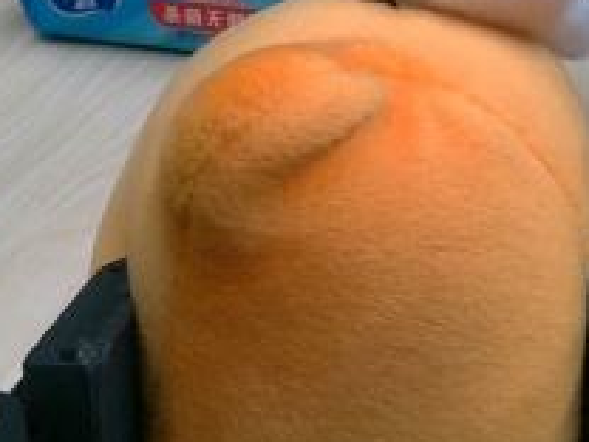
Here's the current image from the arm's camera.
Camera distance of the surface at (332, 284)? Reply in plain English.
I'd estimate 6.8 cm.
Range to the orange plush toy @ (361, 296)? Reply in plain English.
The camera is 6.8 cm from the orange plush toy @ (361, 296).
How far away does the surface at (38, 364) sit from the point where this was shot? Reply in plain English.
6.6 cm.
